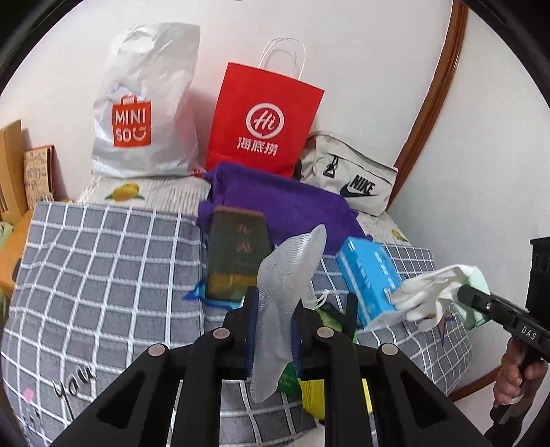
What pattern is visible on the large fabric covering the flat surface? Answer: A grid of pale lines
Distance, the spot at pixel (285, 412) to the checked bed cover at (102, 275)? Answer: Around 27.6 centimetres
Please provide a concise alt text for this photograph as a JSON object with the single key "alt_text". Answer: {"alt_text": "A fisheye view of shopping bags and assorted items on a bed, with a black gripper in the foreground and a hand holding another gripper at the right."}
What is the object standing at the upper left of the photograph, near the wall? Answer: It is a white plastic bag bearing an orange-red logo.
